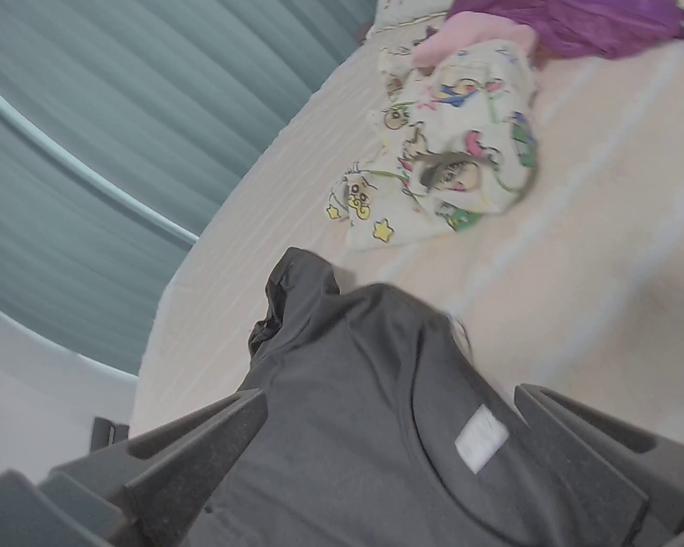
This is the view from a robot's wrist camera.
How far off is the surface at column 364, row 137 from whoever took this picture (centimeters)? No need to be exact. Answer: 43 centimetres
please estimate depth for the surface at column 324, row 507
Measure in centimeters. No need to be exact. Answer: 18 centimetres
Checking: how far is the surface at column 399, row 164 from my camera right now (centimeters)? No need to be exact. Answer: 27 centimetres
